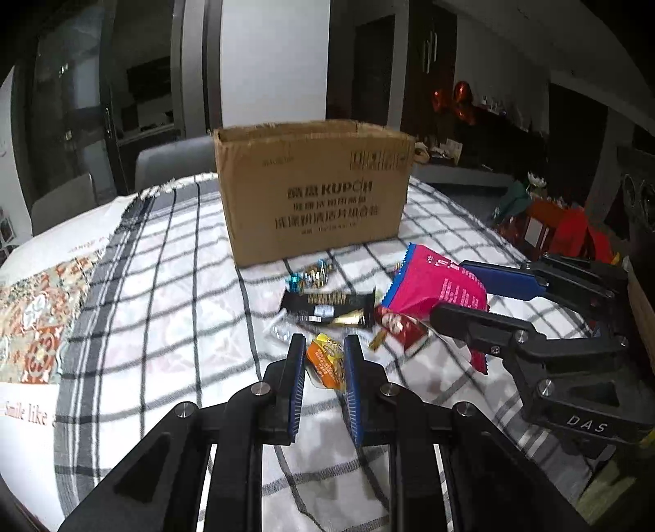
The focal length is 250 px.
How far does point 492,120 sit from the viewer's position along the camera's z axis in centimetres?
212.5

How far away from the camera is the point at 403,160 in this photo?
0.27 metres

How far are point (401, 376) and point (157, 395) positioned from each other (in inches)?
8.39

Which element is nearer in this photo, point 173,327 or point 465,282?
point 465,282

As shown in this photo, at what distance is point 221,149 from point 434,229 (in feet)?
1.13

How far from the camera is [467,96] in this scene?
190.4 cm

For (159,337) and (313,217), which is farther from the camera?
(313,217)

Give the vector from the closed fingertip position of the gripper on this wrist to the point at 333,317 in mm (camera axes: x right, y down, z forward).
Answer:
(8, 1, 94)

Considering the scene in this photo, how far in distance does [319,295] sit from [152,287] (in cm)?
21.4

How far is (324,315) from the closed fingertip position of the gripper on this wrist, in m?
0.10

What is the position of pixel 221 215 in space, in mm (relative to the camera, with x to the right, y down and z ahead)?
(-182, -111, 408)

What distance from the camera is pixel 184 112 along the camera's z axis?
1.11m

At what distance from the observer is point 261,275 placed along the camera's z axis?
0.29m

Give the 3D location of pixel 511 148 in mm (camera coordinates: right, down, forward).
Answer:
(2574, -1796, 2411)

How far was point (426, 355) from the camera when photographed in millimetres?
211

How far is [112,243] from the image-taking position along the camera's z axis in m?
0.34

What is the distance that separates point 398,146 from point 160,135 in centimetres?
336.7

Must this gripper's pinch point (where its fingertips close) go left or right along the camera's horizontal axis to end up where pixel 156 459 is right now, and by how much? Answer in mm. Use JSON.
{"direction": "left", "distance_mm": 48}

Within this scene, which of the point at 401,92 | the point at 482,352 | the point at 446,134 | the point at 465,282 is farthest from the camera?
the point at 446,134

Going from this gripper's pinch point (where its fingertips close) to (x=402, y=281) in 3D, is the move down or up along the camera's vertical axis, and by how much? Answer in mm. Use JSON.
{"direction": "up", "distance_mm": 33}

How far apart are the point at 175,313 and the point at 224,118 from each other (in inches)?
50.73

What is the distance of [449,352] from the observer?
21.2 cm

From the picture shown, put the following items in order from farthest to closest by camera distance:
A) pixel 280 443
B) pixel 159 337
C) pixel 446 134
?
pixel 446 134, pixel 159 337, pixel 280 443

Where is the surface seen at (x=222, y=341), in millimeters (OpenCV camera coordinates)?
(-95, 59, 216)

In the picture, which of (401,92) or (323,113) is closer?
(323,113)

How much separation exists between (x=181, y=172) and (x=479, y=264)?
2.477 ft

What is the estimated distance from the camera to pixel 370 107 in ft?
8.45
